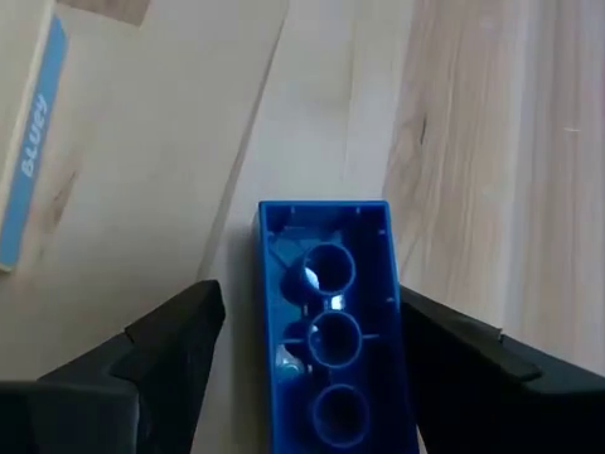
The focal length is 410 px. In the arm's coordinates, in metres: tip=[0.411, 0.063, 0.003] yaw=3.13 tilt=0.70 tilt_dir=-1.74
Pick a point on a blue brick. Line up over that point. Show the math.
Blue brick: pixel (330, 329)
Where the gripper would land: (307, 301)
Gap right in the picture ≈ 0.002 m
Gap up in the picture ≈ -0.009 m
Picture right, in the arm's axes = (cos(yaw), sin(yaw)) = (cos(3.13), sin(3.13)) = (-1.000, 0.012)
Picture up, in the arm's axes = (-sin(yaw), cos(yaw)) = (-0.012, -1.000)
Move = gap right × picture right + gap up × picture up = 0.002 × (-1.000, 0.012) + (-0.009) × (-0.012, -1.000) = (-0.002, 0.009) m
Goal = tip + move = (0.411, 0.063) + (-0.002, 0.009) = (0.409, 0.072) m
Distance to move = √((-0.002)² + 0.009²) = 0.009 m
Lined up already (within 0.02 m)? 0.009 < 0.02, so yes
